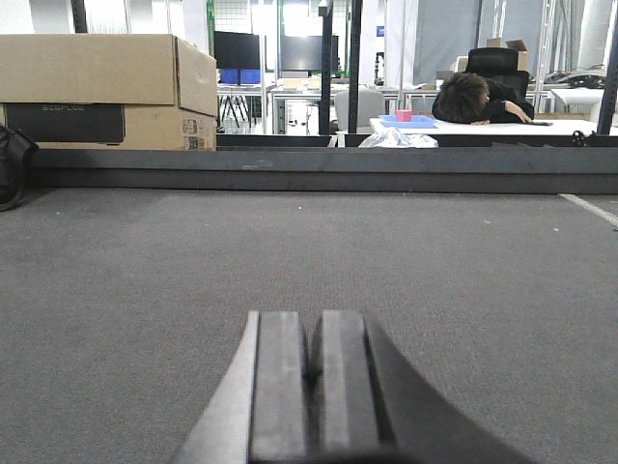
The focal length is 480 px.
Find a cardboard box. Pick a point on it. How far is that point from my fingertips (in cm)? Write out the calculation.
Where the fingertips would meet: pixel (309, 336), depth ≈ 12.0 cm
Cardboard box: pixel (145, 87), depth ≈ 90.0 cm
Ahead = object depth − fingertip depth = 90.0 − 12.0 = 78.0 cm
Right of the fingertips ≈ -30.5 cm
Down from the fingertips ≈ -27.1 cm
Straight-line distance = √(ahead² + right² + down²) = √(78.0² + (-30.5)² + (-27.1)²) = 88.0 cm
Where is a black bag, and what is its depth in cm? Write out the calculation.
Pixel: (17, 149)
Opposite edges: (19, 130), (19, 200)
Apparent size = 200 − 130 = 70 px
Actual size ≈ 11.9 cm
Depth = focal length × actual size / apparent size = 480 × 11.9 / 70 = 81.6 cm
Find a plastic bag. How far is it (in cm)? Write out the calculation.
Pixel: (391, 137)
Opposite edges: (367, 137), (432, 137)
Apparent size = 432 − 367 = 65 px
Actual size ≈ 20.9 cm
Depth = focal length × actual size / apparent size = 480 × 20.9 / 65 = 154.3 cm
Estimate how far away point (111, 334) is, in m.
0.441
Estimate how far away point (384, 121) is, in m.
2.129
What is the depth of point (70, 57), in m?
0.897
